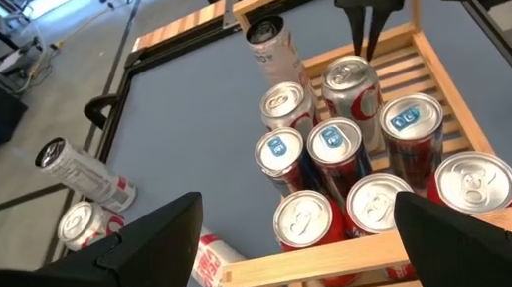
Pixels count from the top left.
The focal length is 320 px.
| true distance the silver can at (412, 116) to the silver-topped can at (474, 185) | 77mm. |
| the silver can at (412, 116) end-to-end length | 92mm. |
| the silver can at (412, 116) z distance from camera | 286mm. |
